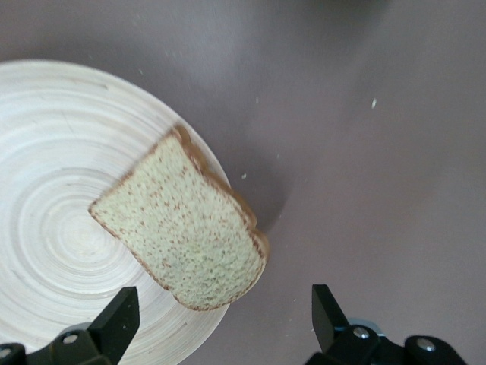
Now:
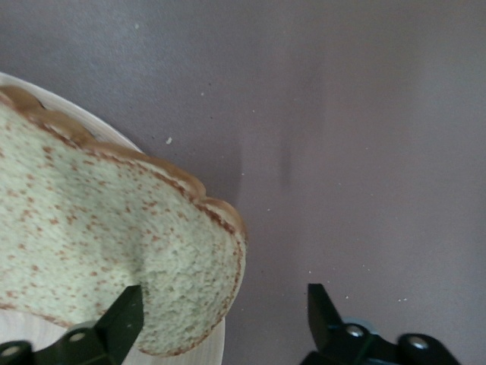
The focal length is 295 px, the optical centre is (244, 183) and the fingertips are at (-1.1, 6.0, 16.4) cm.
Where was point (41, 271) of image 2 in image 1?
[144, 226]
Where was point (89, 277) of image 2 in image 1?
[168, 242]
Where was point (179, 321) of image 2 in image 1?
[206, 291]
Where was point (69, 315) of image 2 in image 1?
[145, 257]
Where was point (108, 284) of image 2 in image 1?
[177, 251]
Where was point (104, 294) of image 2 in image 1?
[171, 255]
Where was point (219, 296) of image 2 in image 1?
[236, 288]
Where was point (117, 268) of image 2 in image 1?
[186, 245]
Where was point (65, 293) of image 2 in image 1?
[150, 244]
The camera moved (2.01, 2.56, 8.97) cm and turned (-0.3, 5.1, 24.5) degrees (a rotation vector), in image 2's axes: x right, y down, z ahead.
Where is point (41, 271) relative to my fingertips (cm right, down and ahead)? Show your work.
Same point in image 1: (144, 226)
Lens distortion: small
Without the rotation = (144, 226) rotated by (0.3, -5.1, -24.5) degrees = (142, 270)
Parallax in x = 142 - 41 = 101 px
Pixels from centre = 142 - 244 = -102 px
Depth = (focal length × move right - pixels from centre × move ahead) / parallax = (295 × 2.01 - (-102) × 8.97) / 101 = (592.95 - (-914.94)) / 101 = 1507.89 / 101 = 14.9 cm
Right of the camera ≈ -10.4 cm
Down from the camera ≈ 4.5 cm
From the fingertips = (right, down, depth) - fingertips = (-10.4, 4.5, 14.9) - (-1.1, 6.0, 16.4) = (-9.3, -1.5, -1.5) cm
Is that point where the fingertips would close? no
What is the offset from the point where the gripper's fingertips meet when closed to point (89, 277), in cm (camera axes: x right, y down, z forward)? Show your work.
Same point in image 1: (168, 242)
Lens distortion: small
Without the rotation = (168, 242) rotated by (0.3, -5.1, -24.5) degrees = (172, 274)
Parallax in x = 172 - 89 = 83 px
Pixels from centre = 172 - 244 = -72 px
Depth = (focal length × move right - pixels from centre × move ahead) / parallax = (295 × 2.01 - (-72) × 8.97) / 83 = (592.95 - (-645.84)) / 83 = 1238.79 / 83 = 14.9 cm
Right of the camera ≈ -8.0 cm
Down from the camera ≈ 4.8 cm
From the fingertips = (right, down, depth) - fingertips = (-8.0, 4.8, 14.9) - (-1.1, 6.0, 16.4) = (-6.9, -1.2, -1.5) cm
Is that point where the fingertips would close? no
